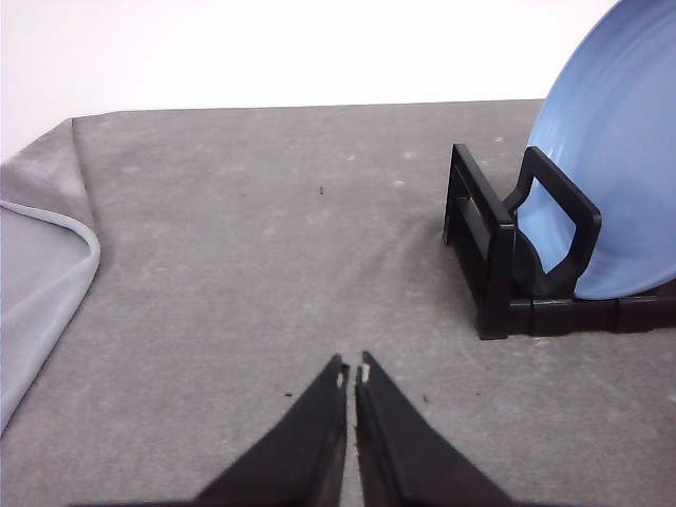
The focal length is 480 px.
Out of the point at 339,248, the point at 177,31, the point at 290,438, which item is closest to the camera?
the point at 290,438

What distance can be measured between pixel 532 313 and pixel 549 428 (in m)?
0.066

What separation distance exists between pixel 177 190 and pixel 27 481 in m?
0.301

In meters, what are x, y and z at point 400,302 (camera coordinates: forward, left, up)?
(0.315, -0.032, -0.033)

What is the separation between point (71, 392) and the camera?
26.0 centimetres

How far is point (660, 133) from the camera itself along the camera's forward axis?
0.945ft

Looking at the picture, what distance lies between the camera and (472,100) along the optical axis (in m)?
0.682

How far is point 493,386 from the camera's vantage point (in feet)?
0.835

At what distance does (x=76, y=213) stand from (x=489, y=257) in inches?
14.10

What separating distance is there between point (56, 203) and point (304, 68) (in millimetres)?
364

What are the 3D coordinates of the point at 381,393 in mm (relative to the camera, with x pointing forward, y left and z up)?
(100, -6, -29)

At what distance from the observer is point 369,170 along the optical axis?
493 mm

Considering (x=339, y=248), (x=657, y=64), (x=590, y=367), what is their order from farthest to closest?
(x=339, y=248) → (x=657, y=64) → (x=590, y=367)

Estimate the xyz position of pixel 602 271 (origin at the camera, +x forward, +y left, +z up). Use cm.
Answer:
(28.0, -14.6, -1.1)

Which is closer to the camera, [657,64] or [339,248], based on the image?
[657,64]

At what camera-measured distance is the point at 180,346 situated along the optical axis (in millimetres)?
286

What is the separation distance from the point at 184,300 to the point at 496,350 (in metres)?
0.203

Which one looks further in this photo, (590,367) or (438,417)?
(590,367)

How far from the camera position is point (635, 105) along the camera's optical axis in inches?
12.13

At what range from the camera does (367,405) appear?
0.095m

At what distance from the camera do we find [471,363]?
0.880 ft

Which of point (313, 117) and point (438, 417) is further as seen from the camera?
point (313, 117)

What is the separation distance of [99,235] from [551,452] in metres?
0.366
